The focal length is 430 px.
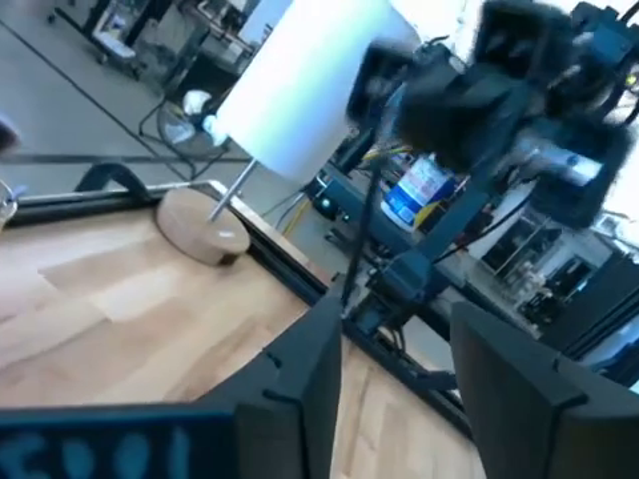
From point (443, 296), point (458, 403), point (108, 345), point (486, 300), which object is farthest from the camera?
point (486, 300)

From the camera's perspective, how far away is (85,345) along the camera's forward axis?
38.5 cm

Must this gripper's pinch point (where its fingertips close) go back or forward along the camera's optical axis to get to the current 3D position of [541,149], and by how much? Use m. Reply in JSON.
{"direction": "forward", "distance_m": 0.128}

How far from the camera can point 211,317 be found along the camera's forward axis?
52.4 centimetres

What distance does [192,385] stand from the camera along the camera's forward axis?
0.422 meters

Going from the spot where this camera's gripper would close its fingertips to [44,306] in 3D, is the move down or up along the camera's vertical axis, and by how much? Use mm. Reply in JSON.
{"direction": "down", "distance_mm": 37}

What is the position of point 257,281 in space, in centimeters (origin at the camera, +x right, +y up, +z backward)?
(-9.2, -6.4, -66.6)

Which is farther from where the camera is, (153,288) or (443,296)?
(443,296)

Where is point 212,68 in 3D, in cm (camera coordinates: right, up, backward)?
(-88.6, 143.2, -371.9)

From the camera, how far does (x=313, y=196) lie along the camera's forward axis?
3.648 feet

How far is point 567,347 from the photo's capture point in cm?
346.9

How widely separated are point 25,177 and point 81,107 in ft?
3.444

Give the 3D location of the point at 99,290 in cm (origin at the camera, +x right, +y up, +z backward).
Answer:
(-21.5, -5.1, -44.6)

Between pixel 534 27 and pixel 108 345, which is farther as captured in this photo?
pixel 108 345

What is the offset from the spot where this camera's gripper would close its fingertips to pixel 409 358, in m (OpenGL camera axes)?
(0.137, -0.188, -0.632)

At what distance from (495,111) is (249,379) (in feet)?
0.729

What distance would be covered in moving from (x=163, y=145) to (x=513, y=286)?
3.459 m

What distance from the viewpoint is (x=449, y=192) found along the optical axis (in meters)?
0.992

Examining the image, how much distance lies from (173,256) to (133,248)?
5.2 centimetres

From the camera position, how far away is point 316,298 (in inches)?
28.15

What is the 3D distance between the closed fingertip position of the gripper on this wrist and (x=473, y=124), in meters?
0.170

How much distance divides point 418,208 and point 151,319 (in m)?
0.673

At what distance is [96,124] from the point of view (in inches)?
108.51

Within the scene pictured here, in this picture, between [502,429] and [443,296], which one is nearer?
[502,429]

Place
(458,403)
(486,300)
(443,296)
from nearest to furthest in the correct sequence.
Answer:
(458,403) < (443,296) < (486,300)

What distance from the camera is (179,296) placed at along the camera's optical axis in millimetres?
518

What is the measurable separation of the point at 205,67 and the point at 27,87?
1.431 metres
